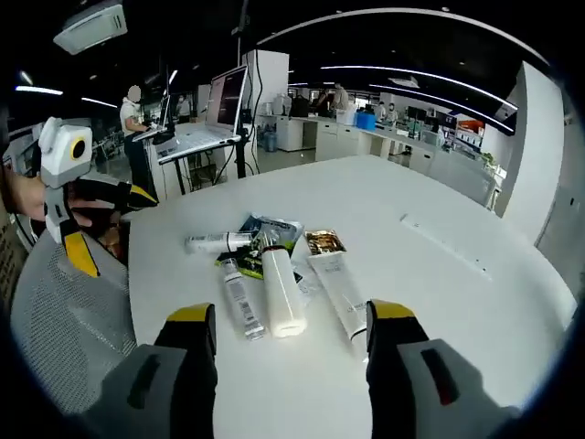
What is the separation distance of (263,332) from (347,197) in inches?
16.71

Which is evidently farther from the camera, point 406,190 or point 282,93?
point 282,93

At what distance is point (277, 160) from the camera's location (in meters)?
3.184

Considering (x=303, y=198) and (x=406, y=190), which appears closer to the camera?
(x=303, y=198)

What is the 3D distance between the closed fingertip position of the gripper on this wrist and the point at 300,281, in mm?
151

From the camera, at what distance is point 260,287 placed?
0.862ft

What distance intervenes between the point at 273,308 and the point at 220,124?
0.631 metres

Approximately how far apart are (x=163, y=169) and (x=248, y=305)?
179.9cm

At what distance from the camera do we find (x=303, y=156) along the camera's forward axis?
11.280 ft

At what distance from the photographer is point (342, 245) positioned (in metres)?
0.346

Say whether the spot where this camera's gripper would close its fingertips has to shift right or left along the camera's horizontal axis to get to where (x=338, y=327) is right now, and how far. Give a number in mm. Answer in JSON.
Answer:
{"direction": "right", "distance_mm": 49}

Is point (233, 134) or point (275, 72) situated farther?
point (275, 72)

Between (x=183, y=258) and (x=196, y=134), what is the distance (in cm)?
54.6

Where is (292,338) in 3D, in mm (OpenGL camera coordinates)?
(1, -143, -198)

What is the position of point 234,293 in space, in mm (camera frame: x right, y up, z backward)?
(-70, -92, -219)

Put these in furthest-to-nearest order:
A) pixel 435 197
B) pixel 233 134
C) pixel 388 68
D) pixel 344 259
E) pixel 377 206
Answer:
pixel 388 68 > pixel 435 197 > pixel 233 134 > pixel 377 206 > pixel 344 259

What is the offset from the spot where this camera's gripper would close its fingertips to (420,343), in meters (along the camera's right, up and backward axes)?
(0.044, 0.002, 0.072)

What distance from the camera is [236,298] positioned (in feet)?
0.698

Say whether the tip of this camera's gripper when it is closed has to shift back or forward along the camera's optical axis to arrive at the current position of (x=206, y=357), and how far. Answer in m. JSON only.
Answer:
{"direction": "back", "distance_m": 0.069}

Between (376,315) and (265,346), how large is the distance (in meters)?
0.160

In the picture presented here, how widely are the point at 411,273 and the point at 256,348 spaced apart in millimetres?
278

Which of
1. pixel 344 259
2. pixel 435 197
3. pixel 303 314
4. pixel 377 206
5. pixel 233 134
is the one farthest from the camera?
pixel 435 197

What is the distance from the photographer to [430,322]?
19.8cm

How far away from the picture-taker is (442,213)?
47.5 centimetres

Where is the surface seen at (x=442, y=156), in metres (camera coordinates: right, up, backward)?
(0.887, 0.363, -0.823)

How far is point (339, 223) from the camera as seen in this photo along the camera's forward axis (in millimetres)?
409

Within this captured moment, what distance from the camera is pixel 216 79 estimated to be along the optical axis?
1.960ft
